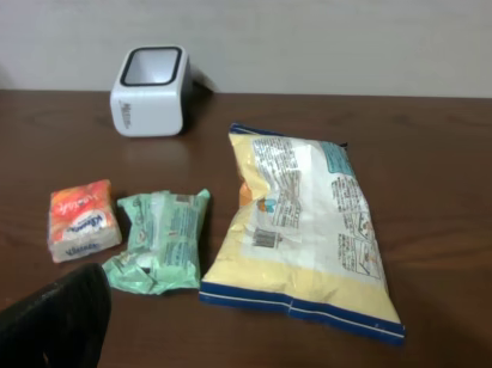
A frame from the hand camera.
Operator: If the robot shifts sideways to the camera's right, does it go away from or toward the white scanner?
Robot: Away from
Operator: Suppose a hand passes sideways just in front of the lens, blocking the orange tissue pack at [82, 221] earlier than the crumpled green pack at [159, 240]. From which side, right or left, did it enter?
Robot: Left
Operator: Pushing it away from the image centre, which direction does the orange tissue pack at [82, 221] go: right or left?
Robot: Left
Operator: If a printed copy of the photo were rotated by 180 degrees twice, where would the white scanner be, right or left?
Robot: Left
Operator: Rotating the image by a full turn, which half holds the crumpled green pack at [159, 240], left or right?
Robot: Left
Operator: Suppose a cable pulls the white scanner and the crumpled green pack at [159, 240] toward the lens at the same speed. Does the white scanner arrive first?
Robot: No
